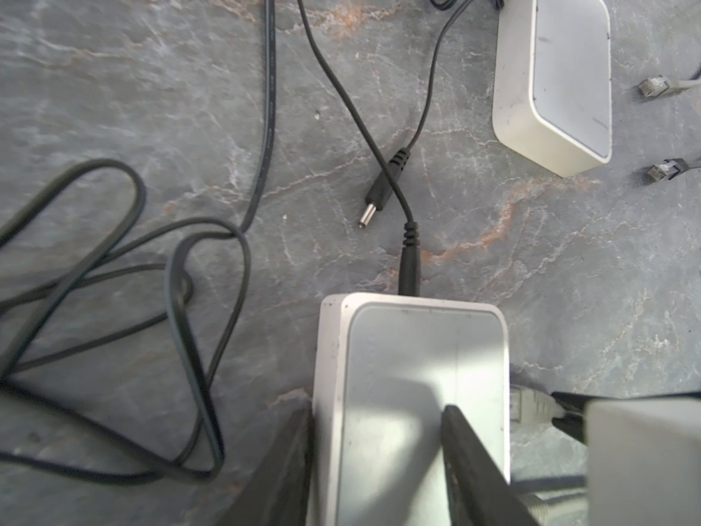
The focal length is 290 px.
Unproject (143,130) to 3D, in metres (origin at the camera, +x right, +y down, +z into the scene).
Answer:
(-0.062, -0.037, 0.093)

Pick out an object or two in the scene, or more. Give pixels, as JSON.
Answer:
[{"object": "power plug", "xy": [408, 268]}]

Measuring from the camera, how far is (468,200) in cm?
14.0

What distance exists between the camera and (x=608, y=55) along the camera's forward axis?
0.536 feet

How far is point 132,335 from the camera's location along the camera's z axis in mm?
87

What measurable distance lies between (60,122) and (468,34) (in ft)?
0.57

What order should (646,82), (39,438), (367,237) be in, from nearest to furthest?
(39,438) < (367,237) < (646,82)

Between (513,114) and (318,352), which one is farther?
(513,114)

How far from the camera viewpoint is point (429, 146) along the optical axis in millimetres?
134

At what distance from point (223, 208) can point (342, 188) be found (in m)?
0.04

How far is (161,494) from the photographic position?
86mm

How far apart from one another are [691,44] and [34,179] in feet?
1.71

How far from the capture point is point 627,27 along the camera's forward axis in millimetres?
227

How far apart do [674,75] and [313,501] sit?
42.6 cm

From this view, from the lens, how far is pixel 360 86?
0.12 metres

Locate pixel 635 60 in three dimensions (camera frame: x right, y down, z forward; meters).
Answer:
(0.237, -0.157, 0.226)

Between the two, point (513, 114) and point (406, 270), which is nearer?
point (406, 270)

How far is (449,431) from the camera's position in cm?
8.3
